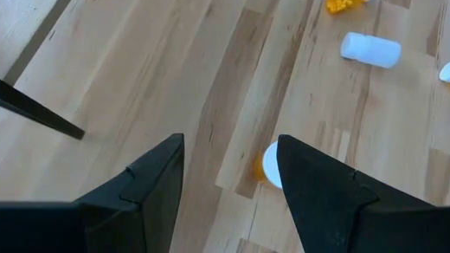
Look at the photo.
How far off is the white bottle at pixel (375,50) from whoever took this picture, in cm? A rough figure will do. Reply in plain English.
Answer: The white bottle at pixel (375,50) sits about 34 cm away.
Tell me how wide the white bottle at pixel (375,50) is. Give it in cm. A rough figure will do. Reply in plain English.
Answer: 3 cm
